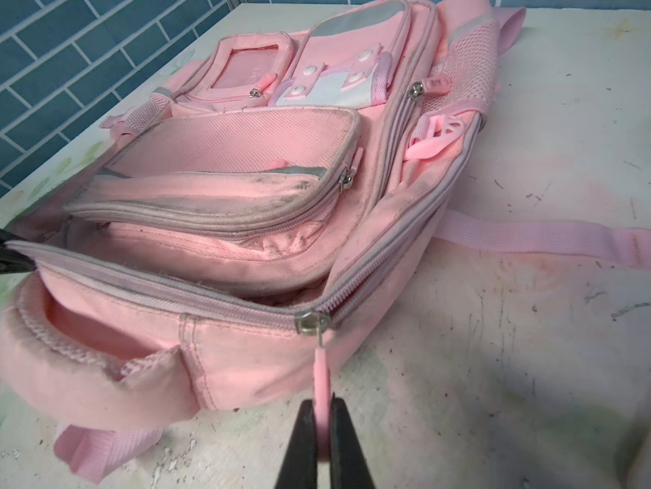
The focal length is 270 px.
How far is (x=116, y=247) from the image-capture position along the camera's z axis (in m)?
0.17

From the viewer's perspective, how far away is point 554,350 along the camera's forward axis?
0.16m

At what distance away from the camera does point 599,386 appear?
5.68 inches

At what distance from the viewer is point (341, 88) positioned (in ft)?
0.72

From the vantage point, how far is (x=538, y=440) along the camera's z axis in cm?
13.9

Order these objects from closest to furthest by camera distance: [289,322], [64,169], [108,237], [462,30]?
[289,322]
[108,237]
[462,30]
[64,169]

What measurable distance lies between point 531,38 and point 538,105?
106mm

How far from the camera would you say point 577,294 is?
169 millimetres

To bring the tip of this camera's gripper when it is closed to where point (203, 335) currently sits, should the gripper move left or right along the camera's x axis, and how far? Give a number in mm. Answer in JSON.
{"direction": "left", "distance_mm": 43}

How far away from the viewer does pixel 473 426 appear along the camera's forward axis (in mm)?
148

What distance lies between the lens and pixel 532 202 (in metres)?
0.21

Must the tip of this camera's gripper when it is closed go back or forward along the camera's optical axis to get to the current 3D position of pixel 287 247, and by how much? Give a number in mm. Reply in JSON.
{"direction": "forward", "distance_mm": 52}

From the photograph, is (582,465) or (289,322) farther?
(582,465)

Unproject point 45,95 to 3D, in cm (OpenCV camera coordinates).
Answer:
(-50.1, -24.8, 49.1)

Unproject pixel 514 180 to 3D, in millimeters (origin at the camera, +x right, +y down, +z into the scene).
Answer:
(148, -46, 221)

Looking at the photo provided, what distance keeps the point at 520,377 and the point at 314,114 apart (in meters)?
0.20

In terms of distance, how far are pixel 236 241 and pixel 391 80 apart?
0.530 feet

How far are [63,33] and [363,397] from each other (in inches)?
28.18

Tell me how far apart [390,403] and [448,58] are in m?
0.23

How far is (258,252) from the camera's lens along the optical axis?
5.74 inches

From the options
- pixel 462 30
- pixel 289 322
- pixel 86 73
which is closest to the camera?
pixel 289 322

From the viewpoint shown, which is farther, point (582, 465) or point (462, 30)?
point (462, 30)

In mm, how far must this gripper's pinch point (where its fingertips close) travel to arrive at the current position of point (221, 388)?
43

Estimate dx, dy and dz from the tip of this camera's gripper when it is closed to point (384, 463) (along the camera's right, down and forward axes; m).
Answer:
(0.036, 0.060, 0.057)

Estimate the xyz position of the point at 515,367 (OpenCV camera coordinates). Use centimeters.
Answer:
(10.9, 6.6, 15.8)

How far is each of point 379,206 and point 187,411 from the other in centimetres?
12.2

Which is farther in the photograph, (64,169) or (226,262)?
(64,169)
